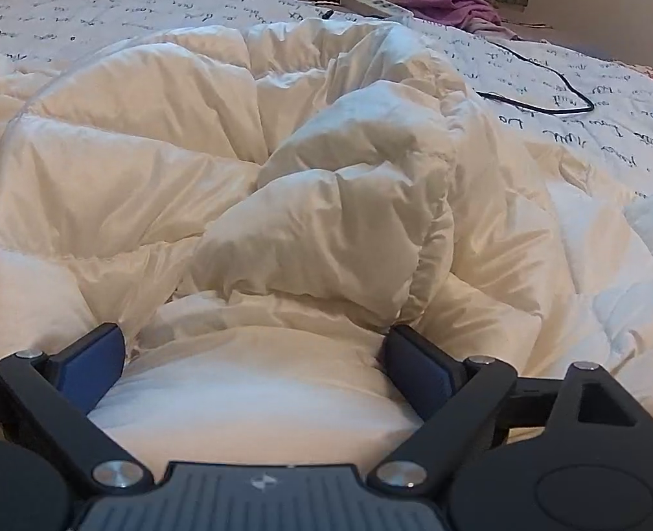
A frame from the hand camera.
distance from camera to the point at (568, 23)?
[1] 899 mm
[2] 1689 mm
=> 2
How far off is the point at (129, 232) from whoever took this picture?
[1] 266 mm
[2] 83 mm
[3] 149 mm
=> 3
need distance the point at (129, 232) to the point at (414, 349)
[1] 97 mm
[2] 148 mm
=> 1
